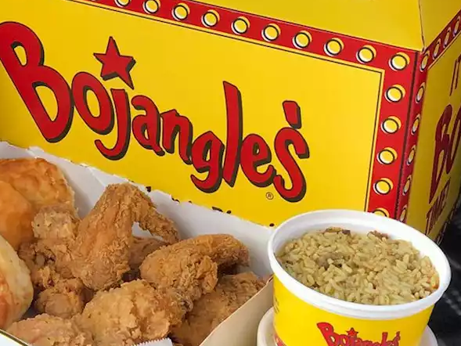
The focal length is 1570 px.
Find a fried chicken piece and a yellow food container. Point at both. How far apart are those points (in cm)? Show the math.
Fried chicken piece: at (115, 235), depth ≈ 107.2 cm
Yellow food container: at (345, 322), depth ≈ 93.4 cm
Difference across the image ≈ 14.5 cm
Depth difference = 107.2 − 93.4 = 13.8 cm
Total distance = √(difference across the image² + depth difference²) = √(14.5² + 13.8²) = 20.0 cm
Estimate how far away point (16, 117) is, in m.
1.19
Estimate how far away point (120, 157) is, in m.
1.15
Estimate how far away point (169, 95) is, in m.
1.11
